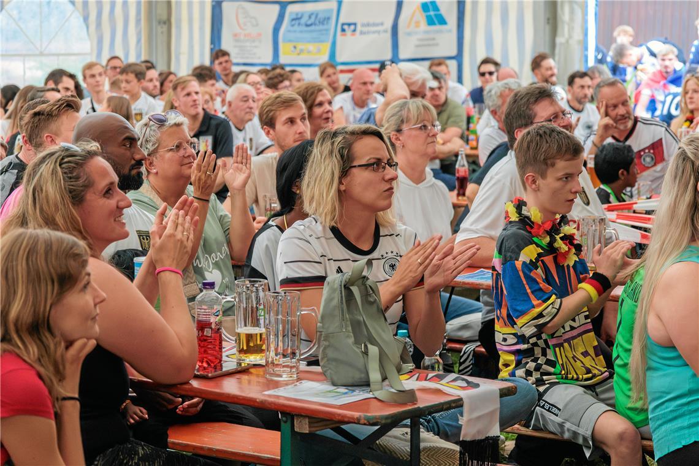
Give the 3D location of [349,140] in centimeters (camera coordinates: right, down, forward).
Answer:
(0, -33, 314)

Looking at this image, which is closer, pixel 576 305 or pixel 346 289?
pixel 346 289

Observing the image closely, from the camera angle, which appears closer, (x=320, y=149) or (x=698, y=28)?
(x=320, y=149)

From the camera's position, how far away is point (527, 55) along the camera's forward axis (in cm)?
1192

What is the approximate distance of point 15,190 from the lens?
320 centimetres

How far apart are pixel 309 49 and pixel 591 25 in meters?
4.07

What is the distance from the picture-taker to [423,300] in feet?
10.2

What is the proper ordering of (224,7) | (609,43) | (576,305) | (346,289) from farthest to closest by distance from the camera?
1. (609,43)
2. (224,7)
3. (576,305)
4. (346,289)

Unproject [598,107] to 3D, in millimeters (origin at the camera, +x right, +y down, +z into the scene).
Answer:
(1817, -916, 6391)

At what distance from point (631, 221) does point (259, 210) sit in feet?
6.73

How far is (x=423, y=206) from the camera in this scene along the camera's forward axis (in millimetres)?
4836

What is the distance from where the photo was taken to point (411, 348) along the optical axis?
332 centimetres

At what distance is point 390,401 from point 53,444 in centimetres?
80

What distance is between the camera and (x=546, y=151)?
10.6 ft

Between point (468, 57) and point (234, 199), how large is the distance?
29.0 feet

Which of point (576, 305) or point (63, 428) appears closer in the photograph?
point (63, 428)

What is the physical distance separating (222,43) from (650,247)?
38.4 feet

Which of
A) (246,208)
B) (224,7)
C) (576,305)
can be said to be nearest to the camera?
(576,305)

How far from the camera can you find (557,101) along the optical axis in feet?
14.7

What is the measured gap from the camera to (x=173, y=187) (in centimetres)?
363

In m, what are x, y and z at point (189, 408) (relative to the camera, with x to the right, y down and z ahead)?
(-0.50, 0.55, 2.73)

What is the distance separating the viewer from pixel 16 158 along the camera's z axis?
14.3ft

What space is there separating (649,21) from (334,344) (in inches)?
576
